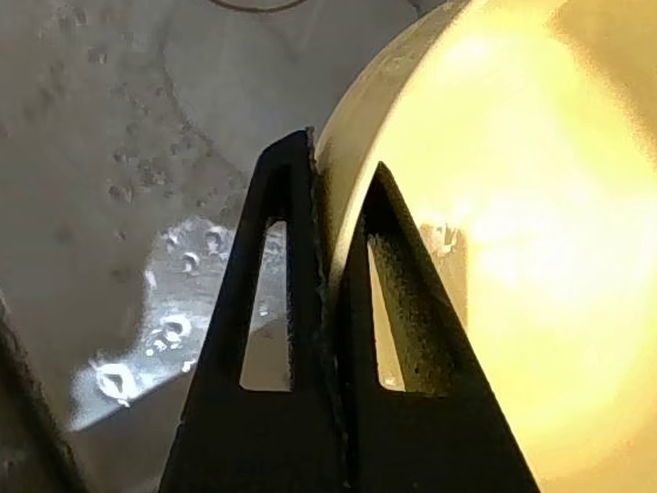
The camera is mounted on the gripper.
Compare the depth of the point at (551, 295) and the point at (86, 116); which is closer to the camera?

The point at (551, 295)

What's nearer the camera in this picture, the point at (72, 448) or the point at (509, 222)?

The point at (509, 222)

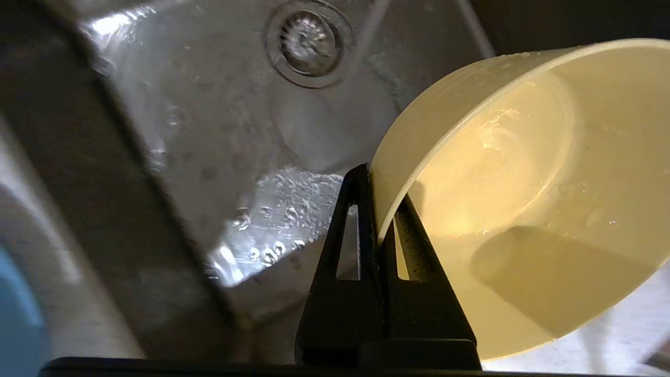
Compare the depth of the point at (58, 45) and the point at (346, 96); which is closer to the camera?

The point at (58, 45)

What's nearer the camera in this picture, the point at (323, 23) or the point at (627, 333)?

The point at (627, 333)

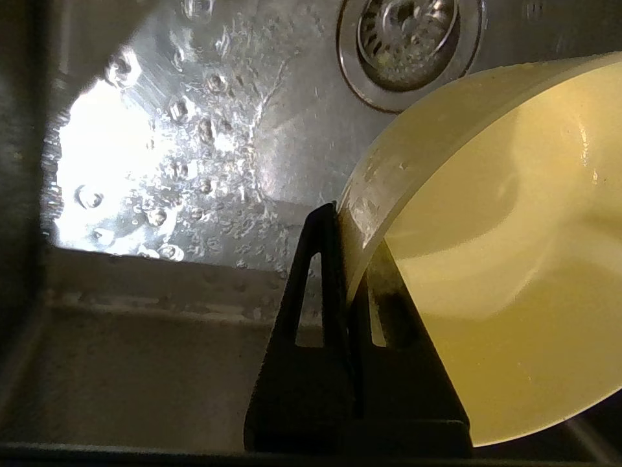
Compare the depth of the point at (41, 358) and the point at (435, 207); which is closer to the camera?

The point at (435, 207)

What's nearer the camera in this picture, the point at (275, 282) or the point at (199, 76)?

The point at (199, 76)

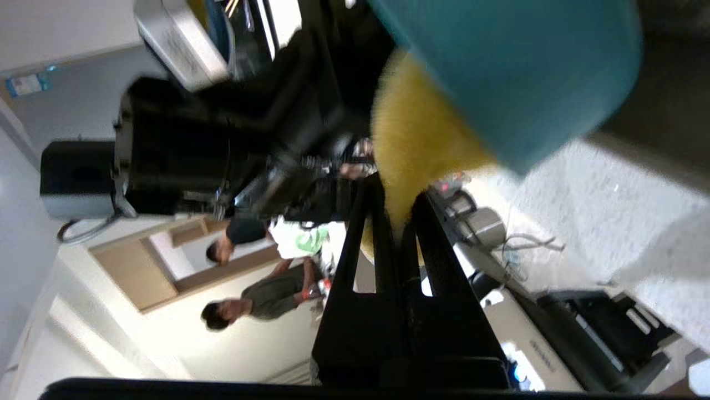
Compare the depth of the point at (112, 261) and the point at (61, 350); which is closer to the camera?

The point at (61, 350)

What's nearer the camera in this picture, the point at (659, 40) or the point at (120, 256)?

The point at (659, 40)

